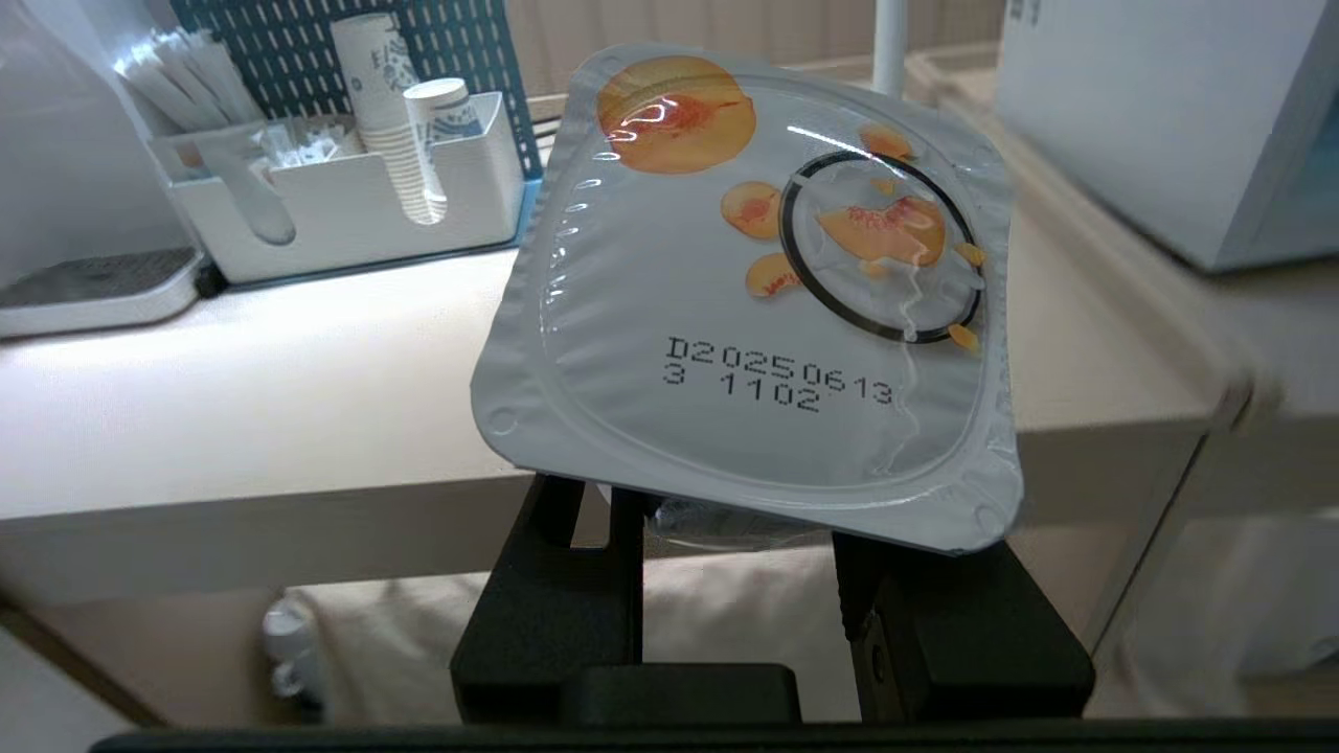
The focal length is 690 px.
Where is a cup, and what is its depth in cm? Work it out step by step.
Location: (379, 74)
Endpoints: (345, 80), (410, 61)
Apparent size = √((410 - 345)² + (80 - 61)²) = 68 px
Physical size ≈ 5.9 cm
Depth = focal length × physical size / apparent size = 690 × 5.9 / 68 = 59.9 cm
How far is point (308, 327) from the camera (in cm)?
56.6
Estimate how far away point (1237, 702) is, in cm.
69.1
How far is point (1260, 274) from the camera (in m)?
0.473
